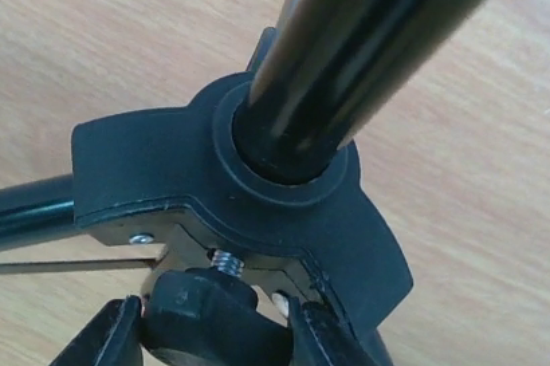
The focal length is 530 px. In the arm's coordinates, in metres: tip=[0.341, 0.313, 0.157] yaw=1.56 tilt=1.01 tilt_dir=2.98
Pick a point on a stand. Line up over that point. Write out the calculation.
Stand: at (239, 178)
Where the gripper would land: (214, 329)
Error right in the picture ≈ 0.000 m
Error up in the picture ≈ 0.021 m
Picture right, in the arm's axes = (cos(yaw), sin(yaw)) = (cos(1.56), sin(1.56)) = (0.011, 1.000)
Picture up, in the arm's axes = (-sin(yaw), cos(yaw)) = (-1.000, 0.011)
Move = error right × picture right + error up × picture up = 0.000 × (0.011, 1.000) + 0.021 × (-1.000, 0.011) = (-0.021, 0.000) m
Goal = tip + move = (0.341, 0.313) + (-0.021, 0.000) = (0.320, 0.313) m
Distance to move = √((-0.021)² + 0.000²) = 0.021 m
Lined up before the move (within 0.02 m)? 0.021 ≥ 0.02, so no
